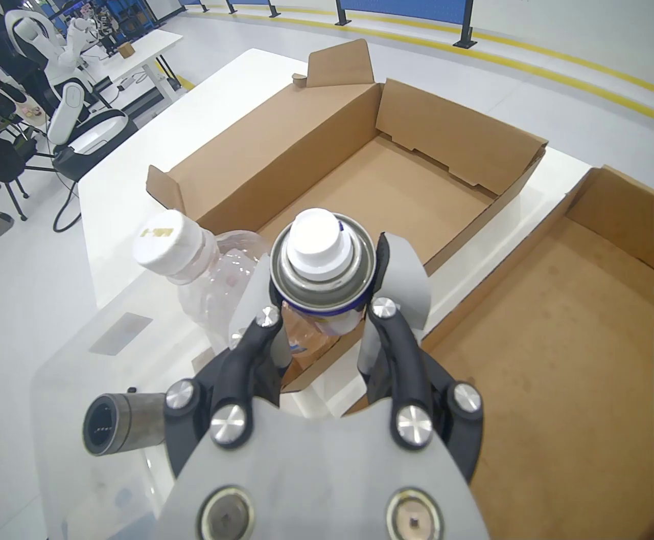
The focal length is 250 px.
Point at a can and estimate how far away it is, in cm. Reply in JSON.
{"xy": [323, 261], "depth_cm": 8.9}
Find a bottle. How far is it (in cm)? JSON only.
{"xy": [210, 269], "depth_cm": 12.5}
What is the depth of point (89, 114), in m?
2.106
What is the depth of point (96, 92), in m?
2.256
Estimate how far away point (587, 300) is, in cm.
20.3
